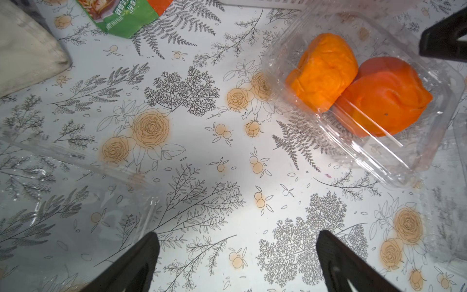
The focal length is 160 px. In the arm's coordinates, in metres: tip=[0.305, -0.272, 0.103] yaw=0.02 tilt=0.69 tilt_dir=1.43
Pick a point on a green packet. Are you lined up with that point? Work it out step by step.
Green packet: at (119, 16)
Going straight down, the gripper lands at: (225, 212)
Error right in the image ≈ -0.131 m
Error up in the image ≈ 0.211 m
Image right, in the arm's axes = (cos(yaw), sin(yaw)) = (cos(0.02), sin(0.02)) = (1.000, 0.020)
Image up, in the arm's axes = (-sin(yaw), cos(yaw)) = (-0.020, 1.000)
Move = error right × image right + error up × image up = -0.131 × (1.000, 0.020) + 0.211 × (-0.020, 1.000) = (-0.135, 0.208) m
Goal = tip + move = (0.305, -0.272) + (-0.135, 0.208) = (0.170, -0.064) m
Distance to move = √((-0.135)² + 0.208²) = 0.248 m
Lined up (within 0.02 m)? 0.248 ≥ 0.02, so no
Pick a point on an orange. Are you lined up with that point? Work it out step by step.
Orange: at (326, 70)
Going straight down, the gripper lands at: (225, 212)
Error right in the image ≈ 0.091 m
Error up in the image ≈ 0.127 m
Image right, in the arm's axes = (cos(yaw), sin(yaw)) = (cos(0.02), sin(0.02)) = (1.000, 0.020)
Image up, in the arm's axes = (-sin(yaw), cos(yaw)) = (-0.020, 1.000)
Move = error right × image right + error up × image up = 0.091 × (1.000, 0.020) + 0.127 × (-0.020, 1.000) = (0.088, 0.129) m
Goal = tip + move = (0.305, -0.272) + (0.088, 0.129) = (0.393, -0.143) m
Distance to move = √(0.088² + 0.129²) = 0.156 m
Lined up (within 0.02 m)? 0.156 ≥ 0.02, so no
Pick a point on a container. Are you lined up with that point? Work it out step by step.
Container: at (396, 156)
Going straight down, the gripper lands at: (225, 212)
Error right in the image ≈ 0.224 m
Error up in the image ≈ 0.062 m
Image right, in the arm's axes = (cos(yaw), sin(yaw)) = (cos(0.02), sin(0.02)) = (1.000, 0.020)
Image up, in the arm's axes = (-sin(yaw), cos(yaw)) = (-0.020, 1.000)
Move = error right × image right + error up × image up = 0.224 × (1.000, 0.020) + 0.062 × (-0.020, 1.000) = (0.223, 0.066) m
Goal = tip + move = (0.305, -0.272) + (0.223, 0.066) = (0.528, -0.206) m
Distance to move = √(0.223² + 0.066²) = 0.233 m
Lined up (within 0.02 m)? 0.233 ≥ 0.02, so no
